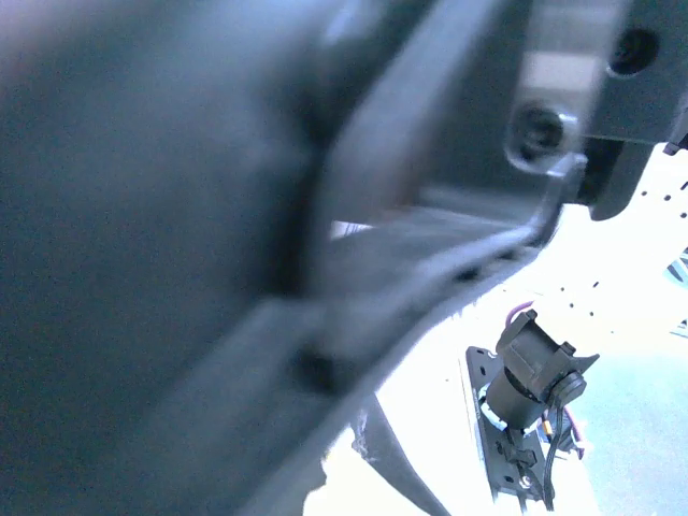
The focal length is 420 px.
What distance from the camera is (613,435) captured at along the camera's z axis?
1.753 ft

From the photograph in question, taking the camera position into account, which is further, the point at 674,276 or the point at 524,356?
the point at 674,276

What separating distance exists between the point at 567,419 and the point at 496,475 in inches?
6.26

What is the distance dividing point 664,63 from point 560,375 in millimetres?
404

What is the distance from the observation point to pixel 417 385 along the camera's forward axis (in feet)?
1.682

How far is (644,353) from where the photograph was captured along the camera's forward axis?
698mm

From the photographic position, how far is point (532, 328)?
43.0cm

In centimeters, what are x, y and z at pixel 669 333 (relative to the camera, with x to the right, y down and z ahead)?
(61.1, 14.5, 76.8)

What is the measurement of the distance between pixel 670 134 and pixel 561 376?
40.0 centimetres

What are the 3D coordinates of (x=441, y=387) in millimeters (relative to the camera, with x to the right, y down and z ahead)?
(127, 165, 521)

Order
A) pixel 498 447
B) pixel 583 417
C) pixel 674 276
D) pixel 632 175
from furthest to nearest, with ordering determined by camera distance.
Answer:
1. pixel 674 276
2. pixel 583 417
3. pixel 498 447
4. pixel 632 175

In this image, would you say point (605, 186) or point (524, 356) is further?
point (524, 356)

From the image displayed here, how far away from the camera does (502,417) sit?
0.473m

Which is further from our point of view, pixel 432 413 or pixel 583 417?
pixel 583 417

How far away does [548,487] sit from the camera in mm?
429

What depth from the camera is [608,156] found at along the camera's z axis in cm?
7.7

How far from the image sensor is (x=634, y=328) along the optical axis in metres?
0.755

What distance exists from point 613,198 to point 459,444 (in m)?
0.446

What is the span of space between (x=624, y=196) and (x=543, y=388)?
0.384 metres

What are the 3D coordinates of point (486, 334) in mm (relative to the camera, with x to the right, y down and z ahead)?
(220, 119, 627)

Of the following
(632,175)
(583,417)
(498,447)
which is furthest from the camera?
(583,417)

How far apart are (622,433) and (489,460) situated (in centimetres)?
23.0

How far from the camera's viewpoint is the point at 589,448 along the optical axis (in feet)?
1.660
